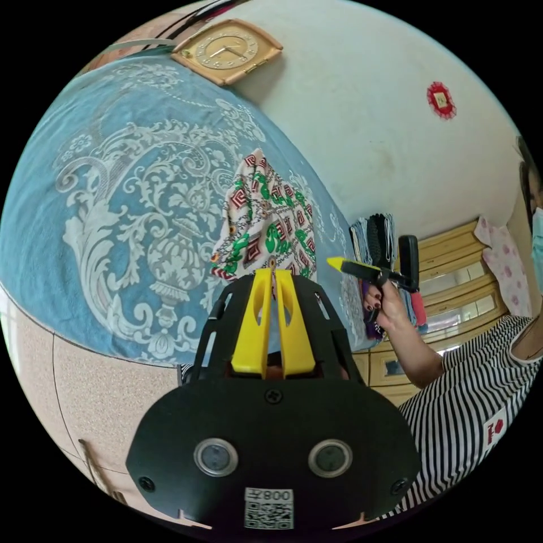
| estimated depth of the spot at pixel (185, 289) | 17.6cm |
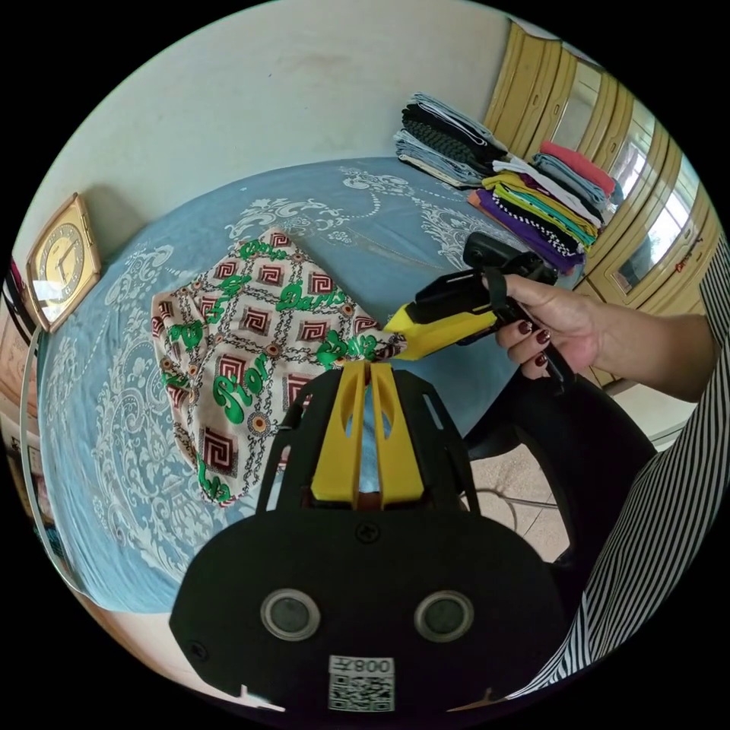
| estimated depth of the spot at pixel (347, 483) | 6.4cm |
